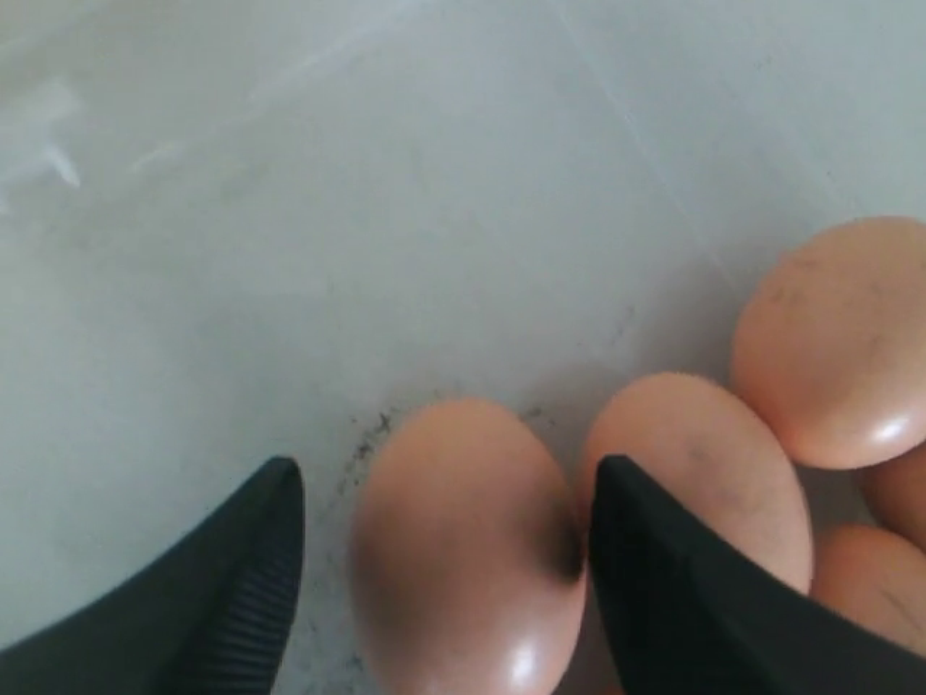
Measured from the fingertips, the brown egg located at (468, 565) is 0.4 in away.
